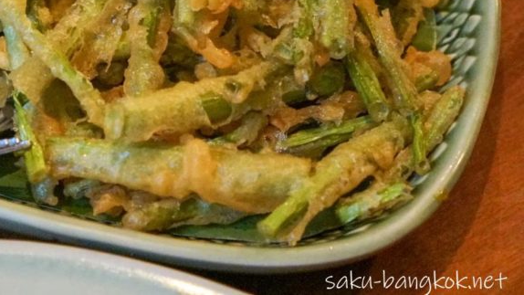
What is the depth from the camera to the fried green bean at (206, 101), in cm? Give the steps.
Edges: (104, 119), (288, 71)
Actual size parallel to the image plane ≈ 5.1 cm
Size in pixels = √((288 − 104)² + (119 − 71)²) = 190 px
Focal length ≈ 2010 px
Distance from the camera = focal length × actual size ÷ size in pixels = 2010 × 5.1 ÷ 190 = 54.0 cm
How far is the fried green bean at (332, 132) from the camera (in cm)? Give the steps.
Edges: (276, 149), (375, 123)
Actual size parallel to the image plane ≈ 2.8 cm
Size in pixels = √((375 − 276)² + (149 − 123)²) = 102 px
Distance from the camera = focal length × actual size ÷ size in pixels = 2010 × 2.8 ÷ 102 = 55.2 cm
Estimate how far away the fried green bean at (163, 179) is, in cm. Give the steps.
Edges: (47, 145), (294, 189)
Actual size parallel to the image plane ≈ 6.6 cm
Size in pixels = √((294 − 47)² + (189 − 145)²) = 251 px
Distance from the camera = focal length × actual size ÷ size in pixels = 2010 × 6.6 ÷ 251 = 52.9 cm
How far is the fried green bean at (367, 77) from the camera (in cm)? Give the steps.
Edges: (355, 35), (386, 118)
Actual size parallel to the image plane ≈ 2.4 cm
Size in pixels = √((386 − 355)² + (118 − 35)²) = 89 px
Distance from the camera = focal length × actual size ÷ size in pixels = 2010 × 2.4 ÷ 89 = 54.2 cm
